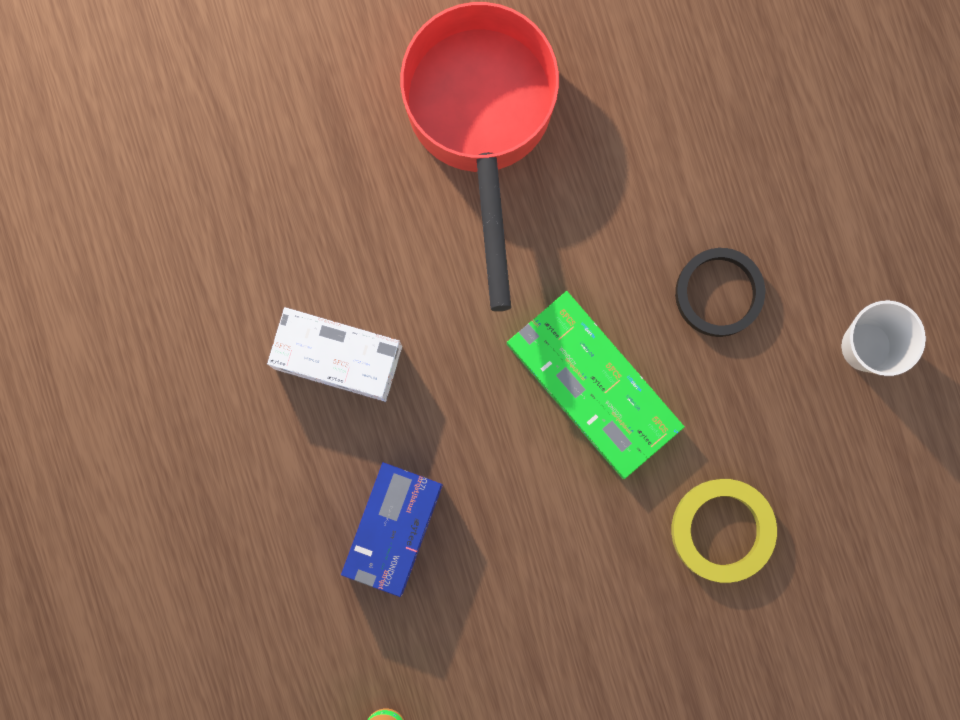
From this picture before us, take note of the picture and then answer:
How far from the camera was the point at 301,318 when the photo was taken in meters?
1.907

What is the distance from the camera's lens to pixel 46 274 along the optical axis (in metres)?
1.986

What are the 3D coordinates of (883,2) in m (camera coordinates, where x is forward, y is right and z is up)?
(2.011, 0.456, 0.404)

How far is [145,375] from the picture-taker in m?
1.977

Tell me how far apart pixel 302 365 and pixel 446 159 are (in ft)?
0.919

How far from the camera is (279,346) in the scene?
1.905 m

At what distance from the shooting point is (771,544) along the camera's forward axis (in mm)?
1939

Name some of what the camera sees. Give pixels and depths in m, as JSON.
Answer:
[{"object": "pot", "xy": [481, 104], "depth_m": 1.998}]

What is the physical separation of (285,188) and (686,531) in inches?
23.07

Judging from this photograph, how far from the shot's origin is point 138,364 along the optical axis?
1978mm

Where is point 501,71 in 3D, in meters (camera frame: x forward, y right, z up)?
(2.001, 0.024, 0.324)

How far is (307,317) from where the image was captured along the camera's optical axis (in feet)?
6.258

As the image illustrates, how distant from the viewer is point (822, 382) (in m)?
1.977

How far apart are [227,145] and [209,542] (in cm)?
44.4

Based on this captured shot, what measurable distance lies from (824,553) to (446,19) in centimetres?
71.8
